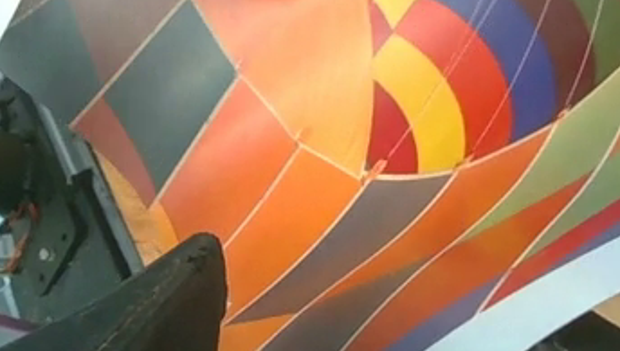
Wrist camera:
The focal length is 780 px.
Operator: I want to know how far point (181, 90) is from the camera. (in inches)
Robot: 10.6
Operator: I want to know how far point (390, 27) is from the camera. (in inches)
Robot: 8.6
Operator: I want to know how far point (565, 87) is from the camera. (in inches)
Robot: 7.0
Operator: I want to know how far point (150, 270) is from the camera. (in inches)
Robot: 5.0
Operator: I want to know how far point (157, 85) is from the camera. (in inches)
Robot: 10.8
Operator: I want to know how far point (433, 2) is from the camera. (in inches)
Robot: 8.2
